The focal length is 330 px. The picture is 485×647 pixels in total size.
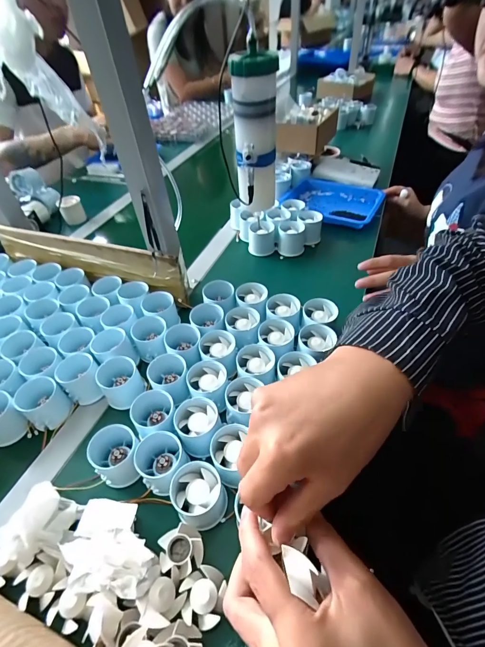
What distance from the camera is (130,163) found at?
0.439 meters

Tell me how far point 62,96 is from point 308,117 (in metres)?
0.685

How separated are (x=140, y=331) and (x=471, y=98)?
4.917 feet

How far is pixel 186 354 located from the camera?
1.513ft

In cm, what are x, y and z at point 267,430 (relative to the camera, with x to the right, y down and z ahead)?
(1.5, 6.6, 20.6)

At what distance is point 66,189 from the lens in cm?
112.1

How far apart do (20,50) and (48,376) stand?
0.424 m

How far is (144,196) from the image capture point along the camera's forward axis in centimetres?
45.8

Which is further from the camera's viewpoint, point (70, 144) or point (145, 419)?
point (70, 144)

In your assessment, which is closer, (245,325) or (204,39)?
(245,325)

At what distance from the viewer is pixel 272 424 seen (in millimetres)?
207

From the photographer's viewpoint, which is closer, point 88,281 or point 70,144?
point 88,281

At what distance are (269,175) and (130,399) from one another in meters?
0.376

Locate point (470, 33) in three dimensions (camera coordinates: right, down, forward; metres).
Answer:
(0.571, -0.727, 0.830)

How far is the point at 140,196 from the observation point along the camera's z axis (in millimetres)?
459

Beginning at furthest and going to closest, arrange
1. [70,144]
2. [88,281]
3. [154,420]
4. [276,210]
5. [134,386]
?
1. [70,144]
2. [276,210]
3. [88,281]
4. [134,386]
5. [154,420]

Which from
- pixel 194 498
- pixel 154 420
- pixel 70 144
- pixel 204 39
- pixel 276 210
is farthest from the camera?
pixel 204 39

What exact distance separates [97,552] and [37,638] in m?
0.067

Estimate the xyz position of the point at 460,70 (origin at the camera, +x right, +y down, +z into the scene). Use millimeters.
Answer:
(766, -886, 1162)

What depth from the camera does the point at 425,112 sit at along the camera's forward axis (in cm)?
228.5

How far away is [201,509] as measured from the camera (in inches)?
12.89

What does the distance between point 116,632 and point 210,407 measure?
8.40 inches

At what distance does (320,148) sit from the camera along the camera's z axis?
1063 mm
